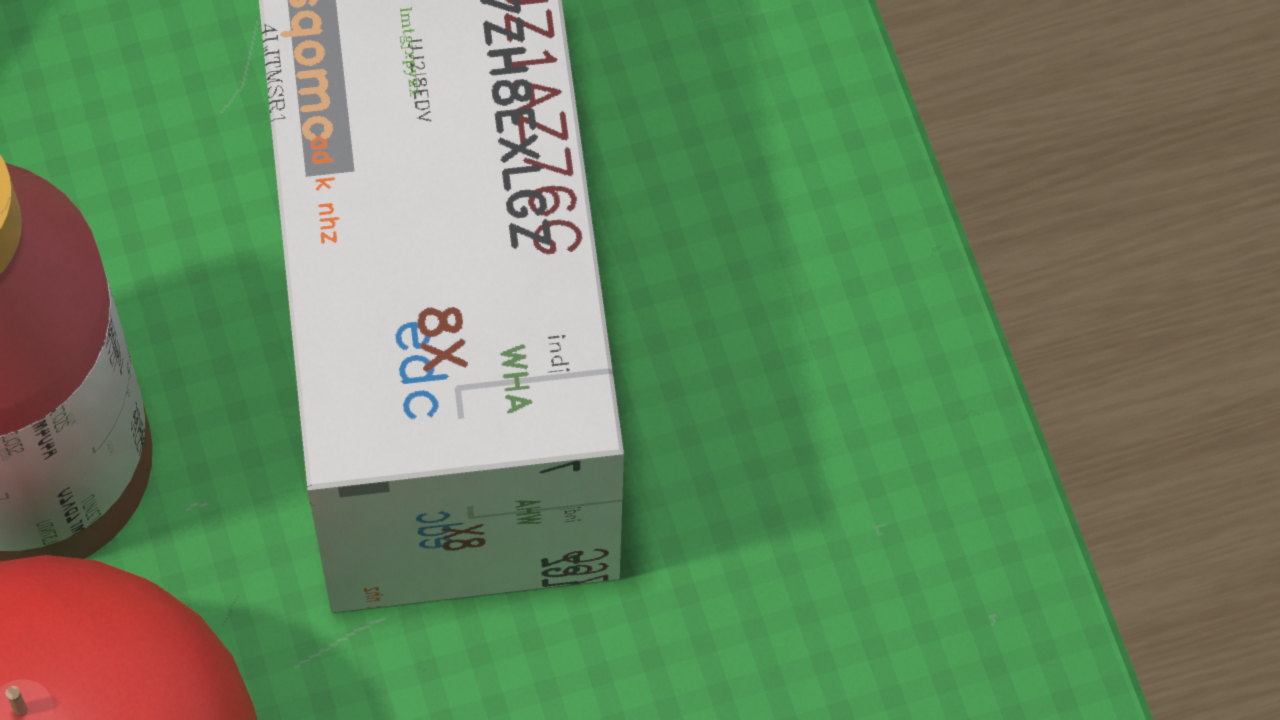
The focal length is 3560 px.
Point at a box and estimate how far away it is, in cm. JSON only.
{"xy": [443, 298], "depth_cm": 67.9}
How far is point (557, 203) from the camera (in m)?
0.688
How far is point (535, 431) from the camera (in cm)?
66.9
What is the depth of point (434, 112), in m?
0.695
